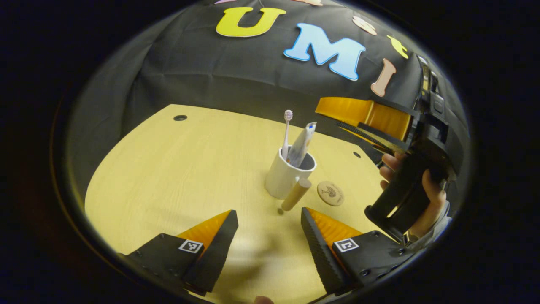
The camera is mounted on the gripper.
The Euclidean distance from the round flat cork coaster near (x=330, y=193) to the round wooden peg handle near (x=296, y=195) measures 20.0 centimetres.
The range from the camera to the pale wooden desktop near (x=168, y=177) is 23.1 centimetres.
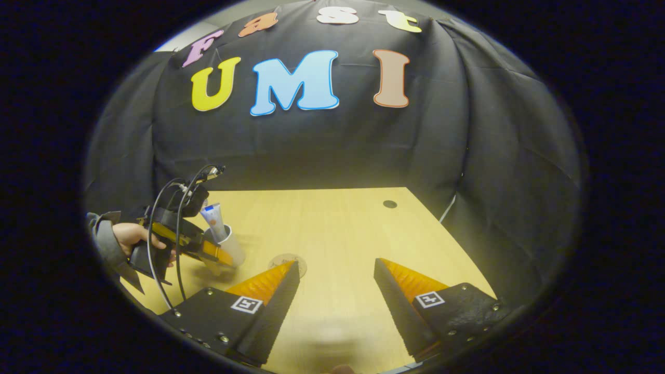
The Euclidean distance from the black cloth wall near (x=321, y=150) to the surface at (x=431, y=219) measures 47.2 centimetres.
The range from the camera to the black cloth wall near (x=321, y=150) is 59.8 centimetres.
